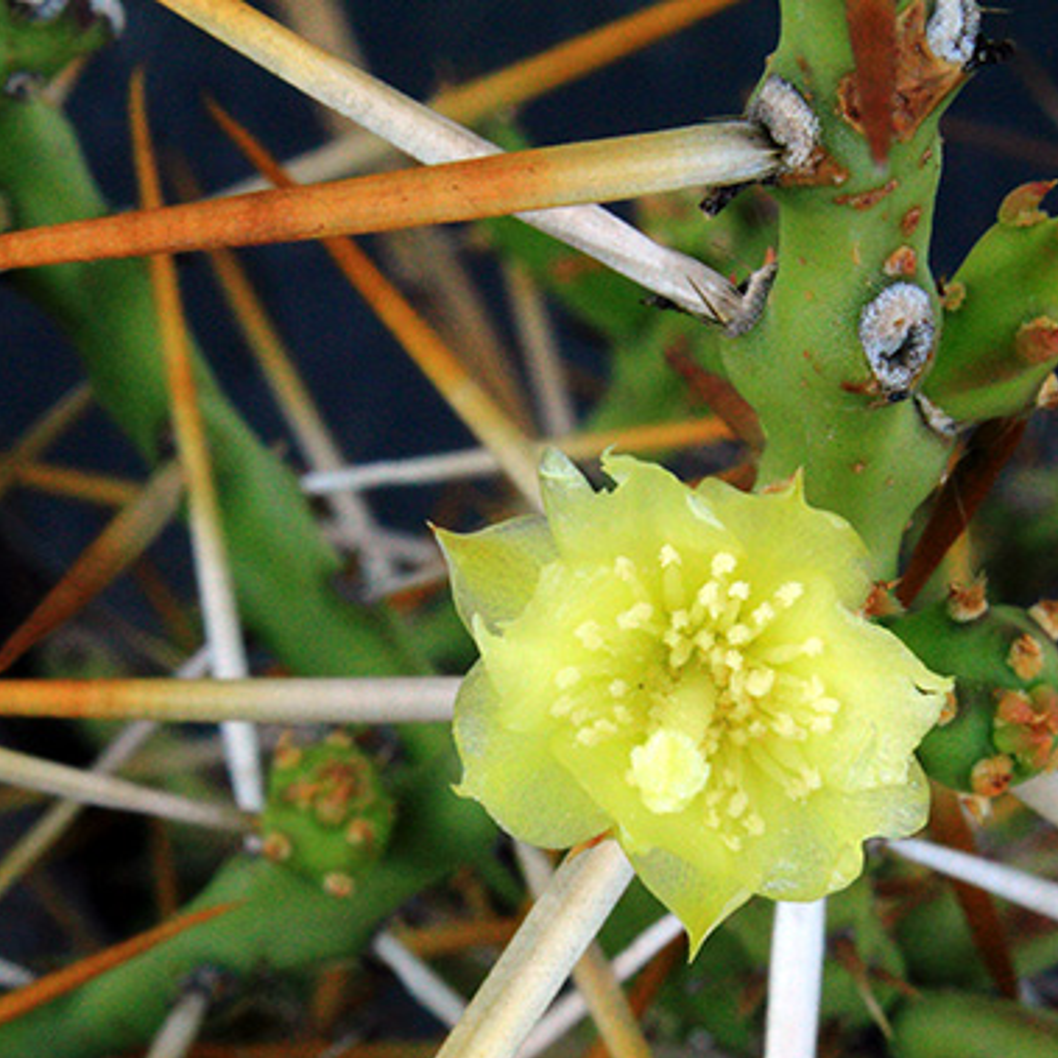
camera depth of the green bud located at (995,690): 9.5 centimetres
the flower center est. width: 1.1 centimetres
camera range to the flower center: 9.0 centimetres
